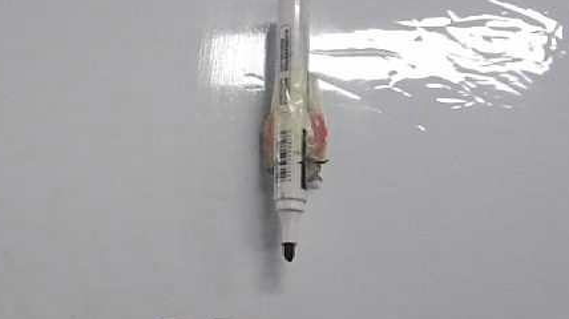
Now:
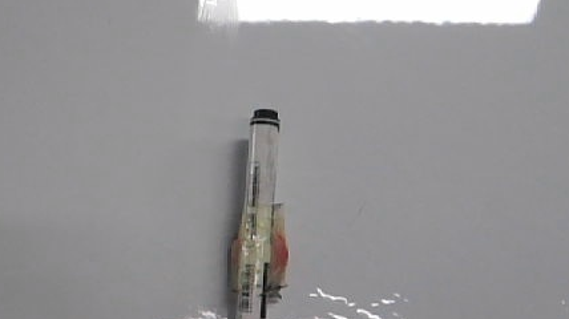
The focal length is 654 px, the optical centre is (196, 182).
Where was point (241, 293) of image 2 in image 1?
[277, 163]
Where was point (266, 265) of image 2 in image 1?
[304, 132]
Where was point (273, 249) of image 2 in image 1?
[310, 118]
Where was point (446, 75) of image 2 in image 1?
out of view
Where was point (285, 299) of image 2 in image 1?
[326, 184]
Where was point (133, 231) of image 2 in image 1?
[154, 117]
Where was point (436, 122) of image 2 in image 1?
out of view
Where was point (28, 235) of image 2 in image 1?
[38, 124]
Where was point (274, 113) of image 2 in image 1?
out of view
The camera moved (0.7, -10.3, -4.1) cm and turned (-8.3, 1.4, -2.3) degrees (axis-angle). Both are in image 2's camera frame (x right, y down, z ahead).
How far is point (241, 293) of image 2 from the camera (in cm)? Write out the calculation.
In image 1: (277, 163)
Lens distortion: small
Without the rotation = (277, 163) rotated by (8.3, -1.4, 2.3) degrees = (264, 70)
Shift in y = 70 - 293 = -223 px
Pixels from centre = 70 - 182 = -112 px
Depth = (focal length * move down - pixels from centre * move ahead) / shift = (654 * (-10.3) - (-112) * (-4.1)) / (-223) = (-6736.2 - 459.2) / (-223) = -7195.4 / (-223) = 32.3 cm
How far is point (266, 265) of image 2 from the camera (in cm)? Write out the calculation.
In image 1: (304, 132)
Lens distortion: small
Without the rotation = (304, 132) rotated by (8.3, -1.4, 2.3) degrees = (294, 40)
Shift in y = 40 - 265 = -225 px
Pixels from centre = 40 - 182 = -142 px
Depth = (focal length * move down - pixels from centre * move ahead) / shift = (654 * (-10.3) - (-142) * (-4.1)) / (-225) = (-6736.2 - 582.2) / (-225) = -7318.4 / (-225) = 32.5 cm
